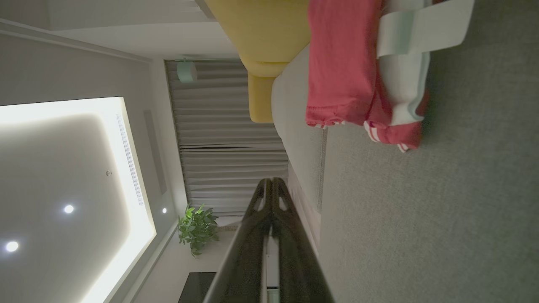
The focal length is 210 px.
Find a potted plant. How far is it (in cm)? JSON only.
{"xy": [197, 224], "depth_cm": 353.3}
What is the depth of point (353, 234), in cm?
26.0
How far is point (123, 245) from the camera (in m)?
2.599
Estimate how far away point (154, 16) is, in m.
1.502
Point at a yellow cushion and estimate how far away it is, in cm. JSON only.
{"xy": [261, 83], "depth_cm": 262.4}
